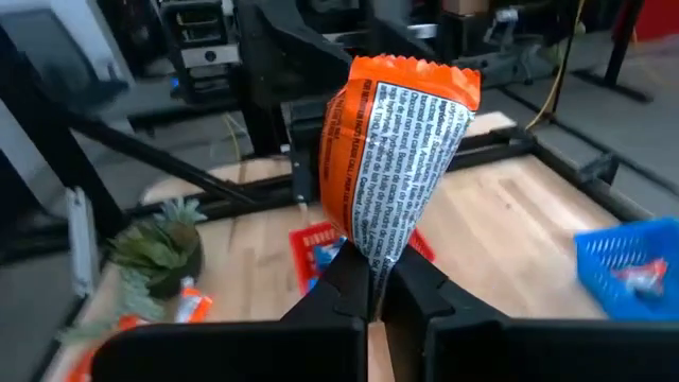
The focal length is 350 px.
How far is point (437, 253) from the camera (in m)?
0.460
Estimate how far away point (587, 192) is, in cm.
51.0
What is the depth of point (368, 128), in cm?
7.9
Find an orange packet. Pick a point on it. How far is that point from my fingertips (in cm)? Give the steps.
Where the fingertips would meet: at (380, 249), depth: about 10.9 cm
Orange packet: at (401, 149), depth: about 7.9 cm
Ahead = object depth - fingertip depth = 7.9 - 10.9 = -3.0 cm
Right of the fingertips: about 0.2 cm
Down from the fingertips: about -2.8 cm
Distance = sqrt(ahead^2 + right^2 + down^2) = sqrt((-3.0)^2 + 0.2^2 + (-2.8)^2) = 4.1 cm
